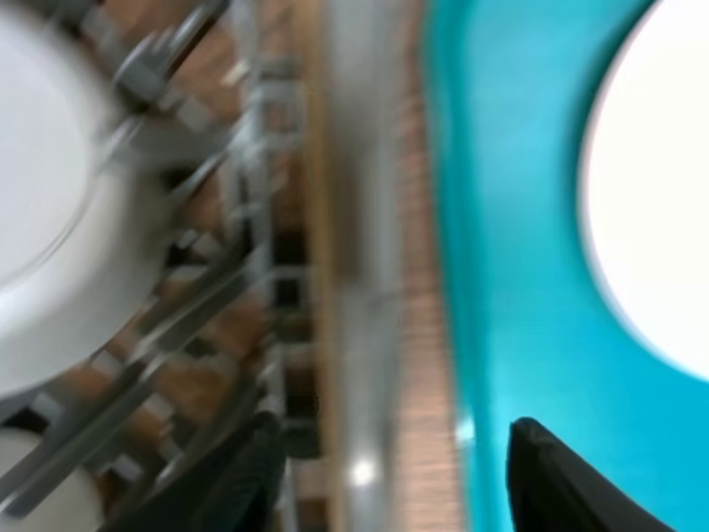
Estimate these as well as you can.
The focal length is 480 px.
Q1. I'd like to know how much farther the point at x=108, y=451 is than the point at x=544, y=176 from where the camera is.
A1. The point at x=108, y=451 is farther by 3.7 cm.

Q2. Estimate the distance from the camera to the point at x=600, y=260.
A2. Roughly 18.9 cm.

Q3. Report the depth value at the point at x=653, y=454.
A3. Roughly 22.4 cm from the viewpoint.

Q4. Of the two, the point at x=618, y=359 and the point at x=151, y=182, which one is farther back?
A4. The point at x=618, y=359 is further.

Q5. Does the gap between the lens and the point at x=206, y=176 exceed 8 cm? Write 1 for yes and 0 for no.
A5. 1

